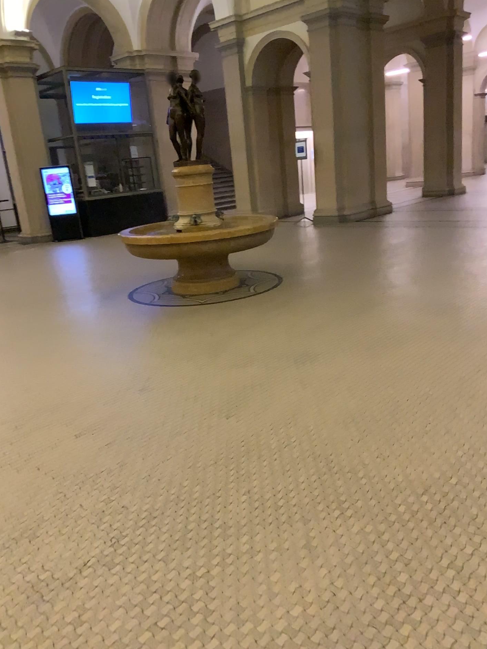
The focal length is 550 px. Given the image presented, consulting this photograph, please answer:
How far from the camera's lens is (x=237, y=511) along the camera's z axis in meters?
2.40

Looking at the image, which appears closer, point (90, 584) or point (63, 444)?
point (90, 584)

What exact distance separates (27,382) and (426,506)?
3112 millimetres

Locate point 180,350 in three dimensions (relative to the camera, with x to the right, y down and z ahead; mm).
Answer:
(-523, 222, 4587)

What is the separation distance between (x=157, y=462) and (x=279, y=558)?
99cm

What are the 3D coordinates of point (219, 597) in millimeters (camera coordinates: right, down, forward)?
(-84, 956, 1939)

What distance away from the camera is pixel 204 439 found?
3.08 meters

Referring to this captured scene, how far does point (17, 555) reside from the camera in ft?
7.44

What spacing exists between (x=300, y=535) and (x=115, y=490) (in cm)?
95

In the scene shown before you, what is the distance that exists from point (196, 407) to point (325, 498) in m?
1.27

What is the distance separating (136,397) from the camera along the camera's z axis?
3744 millimetres

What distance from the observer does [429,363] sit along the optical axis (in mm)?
3832

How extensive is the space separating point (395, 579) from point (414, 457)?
2.74 ft

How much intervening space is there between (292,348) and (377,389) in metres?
1.05

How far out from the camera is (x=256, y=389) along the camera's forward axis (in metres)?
3.69

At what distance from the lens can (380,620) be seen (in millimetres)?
1787

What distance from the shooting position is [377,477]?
100 inches

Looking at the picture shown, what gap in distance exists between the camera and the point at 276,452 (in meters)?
2.86

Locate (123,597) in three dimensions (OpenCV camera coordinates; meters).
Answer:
(-0.43, 0.98, 1.98)
